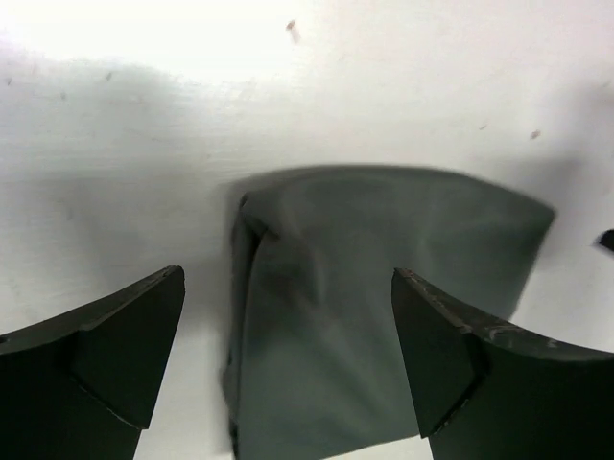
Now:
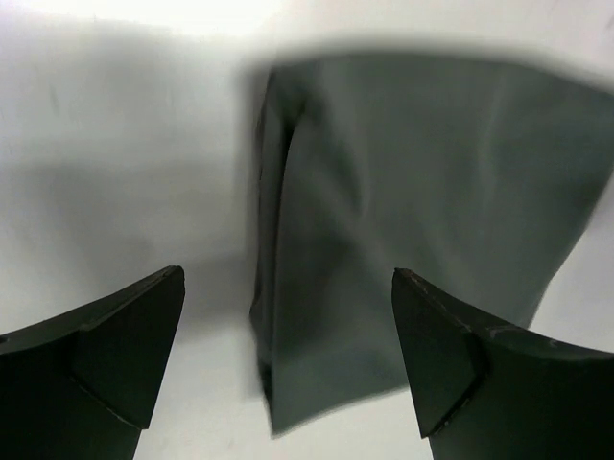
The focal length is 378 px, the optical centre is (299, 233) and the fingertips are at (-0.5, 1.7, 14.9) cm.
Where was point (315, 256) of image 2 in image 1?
[279, 333]
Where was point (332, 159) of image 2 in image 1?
[291, 260]
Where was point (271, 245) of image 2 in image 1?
[241, 325]
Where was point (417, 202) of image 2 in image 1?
[369, 288]
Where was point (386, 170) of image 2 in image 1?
[339, 264]
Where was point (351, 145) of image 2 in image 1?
[308, 247]
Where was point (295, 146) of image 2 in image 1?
[259, 254]
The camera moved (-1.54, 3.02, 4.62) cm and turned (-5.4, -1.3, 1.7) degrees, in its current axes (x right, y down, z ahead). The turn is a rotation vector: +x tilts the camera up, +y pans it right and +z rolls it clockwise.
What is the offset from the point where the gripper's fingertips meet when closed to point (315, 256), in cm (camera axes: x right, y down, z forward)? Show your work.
Match in image 1: (279, 333)
Lens distortion: small
Without the rotation = (279, 333) rotated by (5.4, 1.3, -1.7) degrees = (290, 296)
Parallax in y = 296 - 256 = 40 px
Pixels from centre = 296 - 233 = 63 px
Depth = (focal length · move down - pixels from centre · move ahead) / parallax = (378 · 3.02 - 63 · 4.62) / 40 = (1141.56 - 291.06) / 40 = 850.5 / 40 = 21.3 cm
Right of the camera = (x - centre x) · depth / focal length = (315 - 299) · 21.3 / 378 = 0.9 cm
Down from the camera = (y - centre y) · depth / focal length = (256 - 233) · 21.3 / 378 = 1.3 cm
From the fingertips = (right, down, depth) - fingertips = (0.9, 1.3, 21.3) - (-0.5, 1.7, 14.9) = (1.4, -0.4, 6.4) cm
Between the fingers? no
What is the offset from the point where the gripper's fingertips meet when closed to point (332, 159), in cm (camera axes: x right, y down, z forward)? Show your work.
Match in image 1: (291, 260)
Lens distortion: small
Without the rotation = (291, 260) rotated by (5.4, 1.3, -1.7) degrees = (300, 224)
Parallax in y = 224 - 159 = 65 px
Pixels from centre = 224 - 233 = -9 px
Depth = (focal length · move down - pixels from centre · move ahead) / parallax = (378 · 3.02 - (-9) · 4.62) / 65 = (1141.56 - (-41.58)) / 65 = 1183.14 / 65 = 18.2 cm
Right of the camera = (x - centre x) · depth / focal length = (332 - 299) · 18.2 / 378 = 1.6 cm
Down from the camera = (y - centre y) · depth / focal length = (159 - 233) · 18.2 / 378 = -3.6 cm
From the fingertips = (right, down, depth) - fingertips = (1.6, -3.6, 18.2) - (-0.5, 1.7, 14.9) = (2.1, -5.3, 3.3) cm
Between the fingers? no
